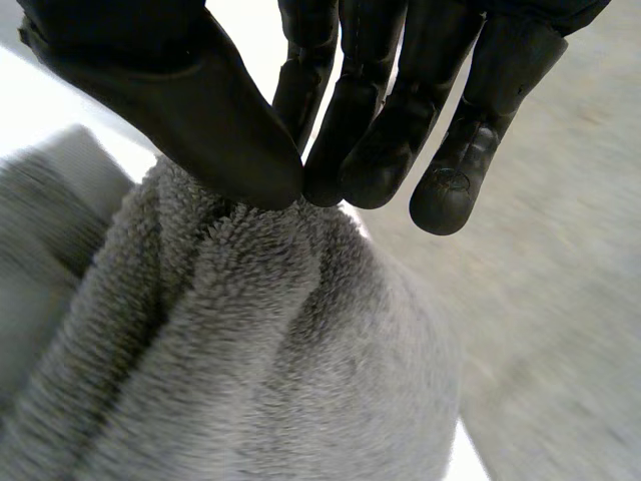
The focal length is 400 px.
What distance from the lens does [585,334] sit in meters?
0.53

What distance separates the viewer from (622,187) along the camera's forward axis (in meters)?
0.56

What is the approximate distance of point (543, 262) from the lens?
587 millimetres

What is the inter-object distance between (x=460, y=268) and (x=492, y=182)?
0.16 m

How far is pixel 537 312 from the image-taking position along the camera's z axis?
571mm

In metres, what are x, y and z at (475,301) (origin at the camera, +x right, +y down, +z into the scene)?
(0.252, 0.102, 0.626)

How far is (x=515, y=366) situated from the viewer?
566 mm

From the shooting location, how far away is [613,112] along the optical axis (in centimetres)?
59.2

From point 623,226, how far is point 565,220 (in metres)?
0.07

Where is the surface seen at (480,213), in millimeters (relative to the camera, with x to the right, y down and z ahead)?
(275, -39, 663)

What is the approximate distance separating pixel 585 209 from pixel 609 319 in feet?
0.52

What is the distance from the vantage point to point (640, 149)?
0.56 metres

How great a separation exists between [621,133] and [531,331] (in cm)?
32.1

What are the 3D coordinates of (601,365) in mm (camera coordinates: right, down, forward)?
(373, 168, 512)

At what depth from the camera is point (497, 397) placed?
568 millimetres

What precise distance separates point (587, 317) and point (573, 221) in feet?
0.46

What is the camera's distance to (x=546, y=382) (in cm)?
54.0

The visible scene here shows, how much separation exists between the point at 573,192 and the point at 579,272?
0.12 m
